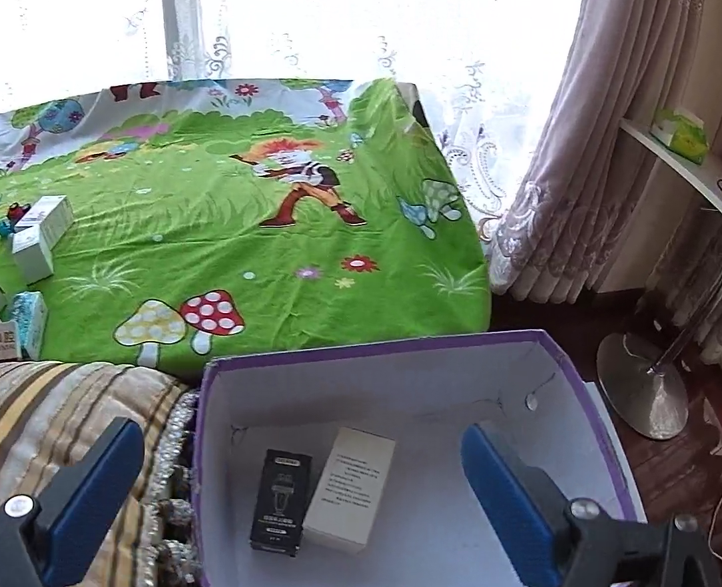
**Is pixel (250, 446) set back farther from the camera than pixel (22, 165)?**
Nope

**Of pixel (485, 490) and pixel (150, 76), is the latter farther from the camera?**
Yep

**What distance separates pixel (393, 406) from the camera?**
The depth is 15.3 in.

